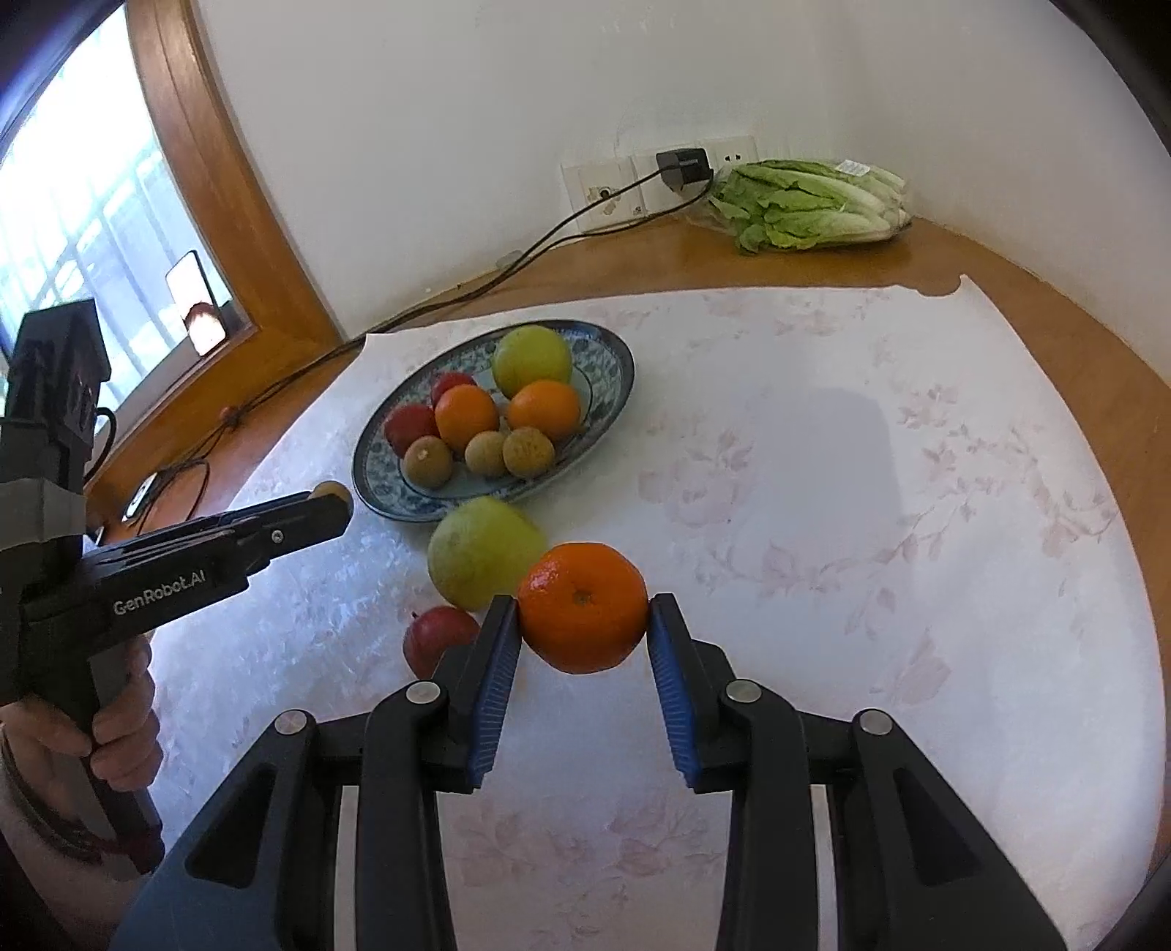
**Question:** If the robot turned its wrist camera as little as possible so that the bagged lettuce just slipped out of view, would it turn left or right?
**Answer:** Left.

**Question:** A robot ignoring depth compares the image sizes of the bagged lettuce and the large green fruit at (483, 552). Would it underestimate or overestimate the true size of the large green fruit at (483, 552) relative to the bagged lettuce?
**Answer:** Overestimate.

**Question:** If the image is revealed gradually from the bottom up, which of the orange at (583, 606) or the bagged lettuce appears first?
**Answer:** The orange.

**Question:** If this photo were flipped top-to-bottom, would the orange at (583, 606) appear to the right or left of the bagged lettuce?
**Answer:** Left.

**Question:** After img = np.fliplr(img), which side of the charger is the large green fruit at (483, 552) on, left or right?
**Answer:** Right.

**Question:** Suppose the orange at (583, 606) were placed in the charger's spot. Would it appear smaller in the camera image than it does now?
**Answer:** Yes.

